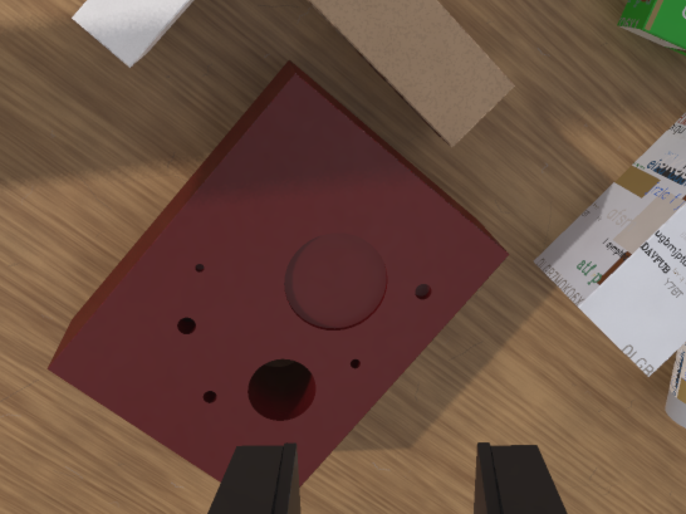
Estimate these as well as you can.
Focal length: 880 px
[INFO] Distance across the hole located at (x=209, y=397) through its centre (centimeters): 0.7 centimetres
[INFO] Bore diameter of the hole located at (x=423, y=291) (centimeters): 0.9 centimetres
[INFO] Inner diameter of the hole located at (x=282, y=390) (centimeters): 3.6 centimetres
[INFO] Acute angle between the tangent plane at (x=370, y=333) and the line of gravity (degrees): 90°
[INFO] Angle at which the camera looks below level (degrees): 71°
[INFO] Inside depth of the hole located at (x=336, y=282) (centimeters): 0.3 centimetres
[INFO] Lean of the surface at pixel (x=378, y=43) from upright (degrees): 90°
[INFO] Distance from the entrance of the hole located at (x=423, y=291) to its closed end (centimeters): 0.5 centimetres
